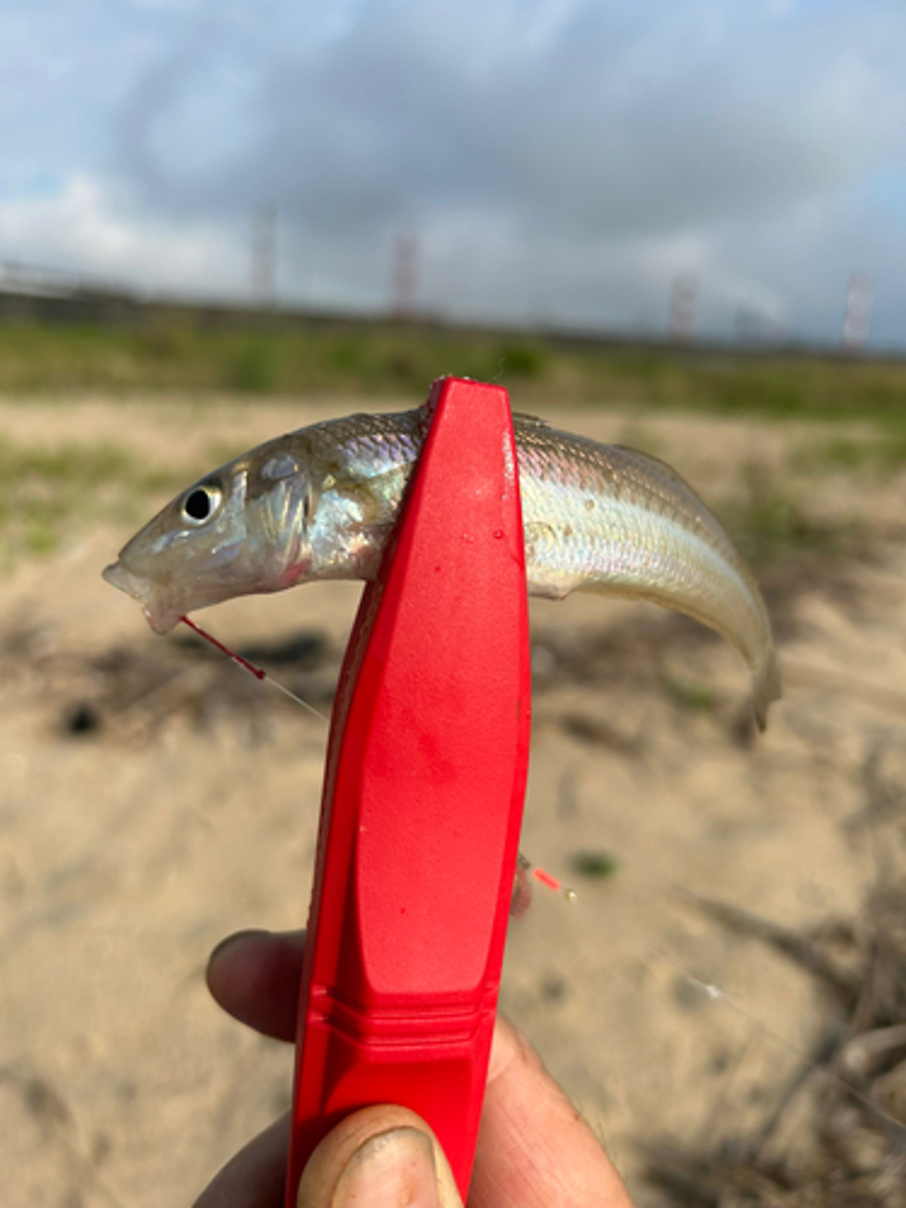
For a two-finger grasp, how wide is the red plastic tool located at [424, 800]? approximately 2.8 cm
Looking at this photo, what's the depth of the red plastic tool located at [424, 800]? approximately 16.1 cm
